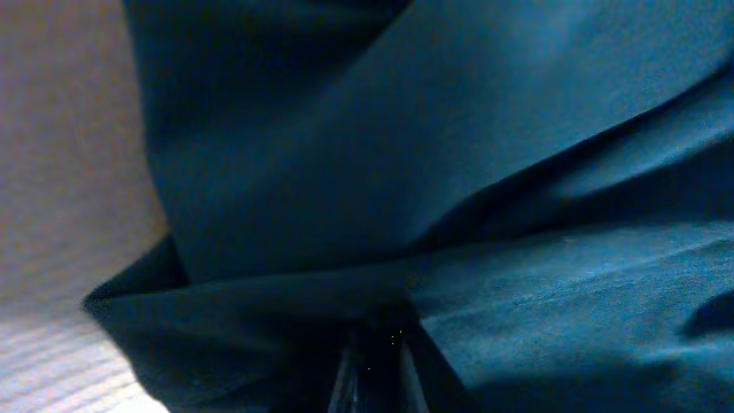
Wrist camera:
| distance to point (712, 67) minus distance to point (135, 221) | 22 mm |
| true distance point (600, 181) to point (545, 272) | 32 mm |
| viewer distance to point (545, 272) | 111 mm |
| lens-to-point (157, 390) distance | 98 mm |
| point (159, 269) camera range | 90 mm |
